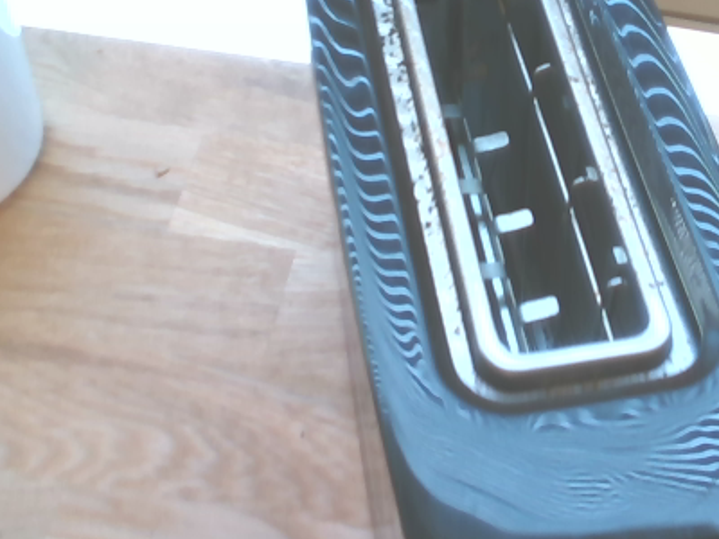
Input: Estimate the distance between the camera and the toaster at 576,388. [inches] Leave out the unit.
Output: 8.2
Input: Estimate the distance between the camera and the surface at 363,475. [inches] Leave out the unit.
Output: 14.9
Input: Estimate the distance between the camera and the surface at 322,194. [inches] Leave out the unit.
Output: 17.4
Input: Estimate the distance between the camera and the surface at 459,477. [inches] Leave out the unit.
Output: 7.9
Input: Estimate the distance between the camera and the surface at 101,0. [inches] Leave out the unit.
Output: 20.0
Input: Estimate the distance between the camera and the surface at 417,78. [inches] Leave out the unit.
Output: 10.0
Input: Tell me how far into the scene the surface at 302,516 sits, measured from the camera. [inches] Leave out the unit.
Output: 14.7
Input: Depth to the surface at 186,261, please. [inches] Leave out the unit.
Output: 16.9
